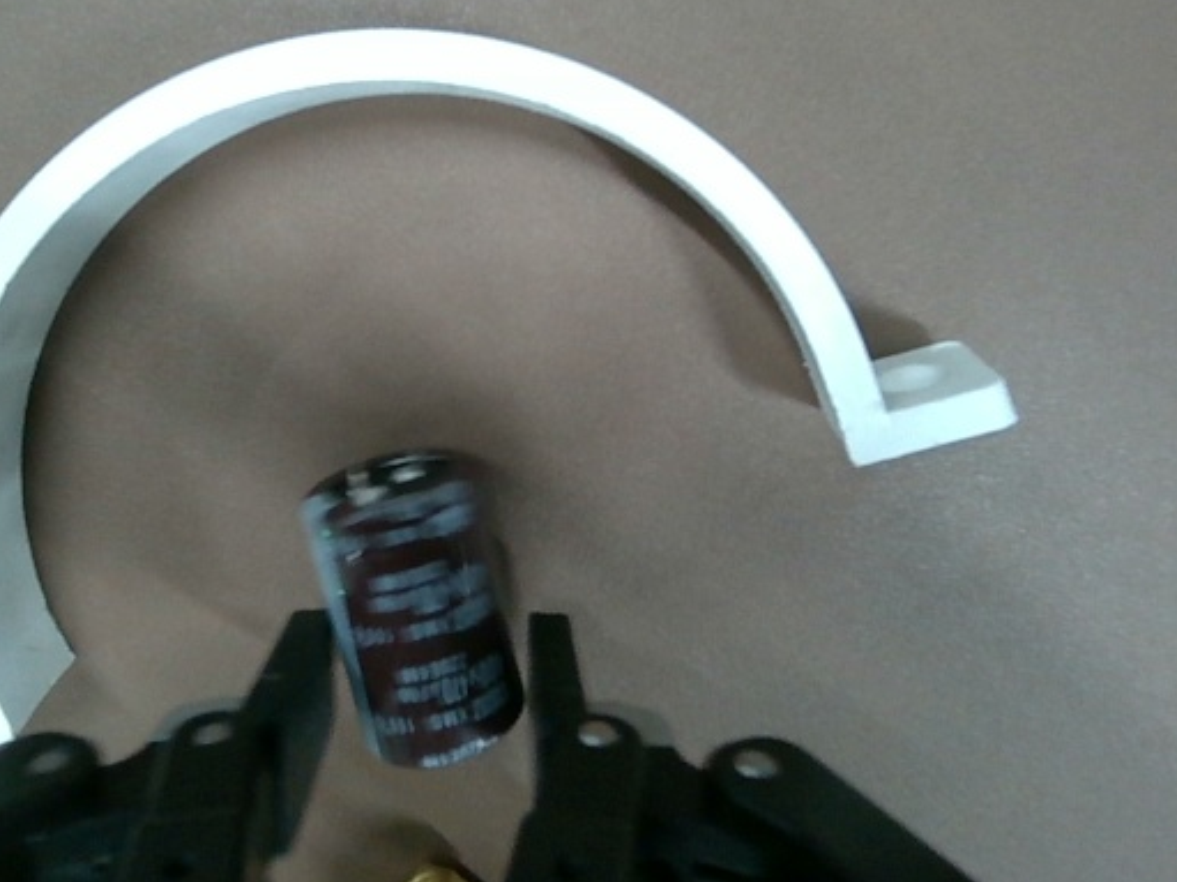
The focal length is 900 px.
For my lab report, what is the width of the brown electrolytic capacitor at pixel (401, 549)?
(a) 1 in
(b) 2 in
(a) 1 in
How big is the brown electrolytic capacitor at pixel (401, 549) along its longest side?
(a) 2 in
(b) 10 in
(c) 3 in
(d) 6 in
(a) 2 in
